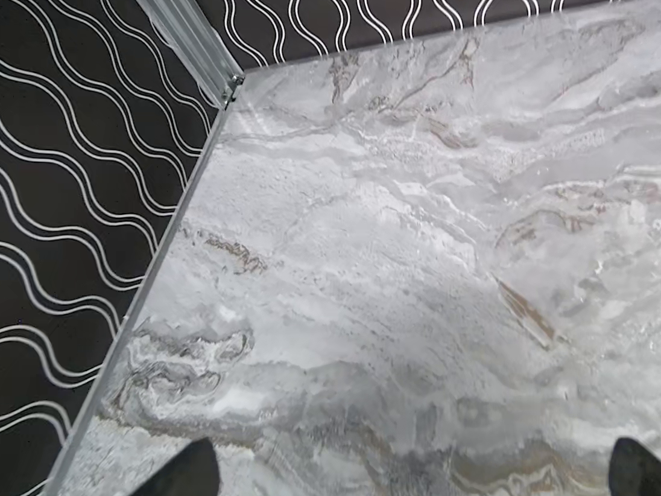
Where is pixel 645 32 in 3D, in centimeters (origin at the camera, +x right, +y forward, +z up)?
(27.3, 29.9, 17.6)

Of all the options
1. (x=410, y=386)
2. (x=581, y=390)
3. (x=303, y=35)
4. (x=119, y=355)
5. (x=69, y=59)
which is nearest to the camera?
(x=581, y=390)

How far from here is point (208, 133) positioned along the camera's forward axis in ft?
1.689

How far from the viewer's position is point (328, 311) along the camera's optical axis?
11.23 inches

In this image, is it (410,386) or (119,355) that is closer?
(410,386)

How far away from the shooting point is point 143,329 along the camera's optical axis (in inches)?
13.50

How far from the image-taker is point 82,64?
1.341 feet

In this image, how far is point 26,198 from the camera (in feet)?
1.184

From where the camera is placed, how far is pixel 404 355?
0.245 metres

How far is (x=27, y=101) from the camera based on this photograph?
1.204ft

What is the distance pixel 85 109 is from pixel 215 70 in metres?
0.162

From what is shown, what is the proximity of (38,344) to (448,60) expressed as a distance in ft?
1.328

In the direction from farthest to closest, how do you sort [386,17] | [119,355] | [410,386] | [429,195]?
[386,17] > [119,355] > [429,195] > [410,386]

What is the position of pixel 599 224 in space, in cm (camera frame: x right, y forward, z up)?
(17.5, 23.3, 1.5)

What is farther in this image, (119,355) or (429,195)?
(119,355)

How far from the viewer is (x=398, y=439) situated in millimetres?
222

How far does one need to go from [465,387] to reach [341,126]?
253 mm

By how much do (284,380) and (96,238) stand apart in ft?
0.760

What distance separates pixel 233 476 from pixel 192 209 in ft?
0.735

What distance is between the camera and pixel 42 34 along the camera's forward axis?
38.1 centimetres

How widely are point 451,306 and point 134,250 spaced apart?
1.042 ft

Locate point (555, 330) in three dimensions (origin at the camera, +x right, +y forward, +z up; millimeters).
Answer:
(130, 213, -45)

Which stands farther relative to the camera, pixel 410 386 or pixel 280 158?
pixel 280 158
